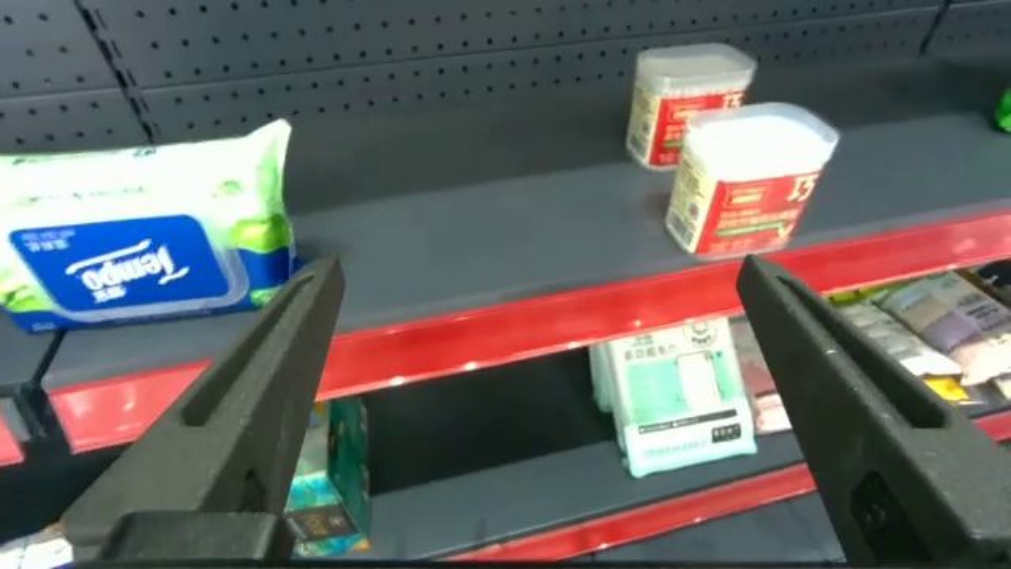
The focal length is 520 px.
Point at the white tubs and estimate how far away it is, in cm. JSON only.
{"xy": [744, 179], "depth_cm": 31.3}
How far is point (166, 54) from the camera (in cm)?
45.2
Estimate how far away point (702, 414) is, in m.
0.69
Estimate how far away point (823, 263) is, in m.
0.37
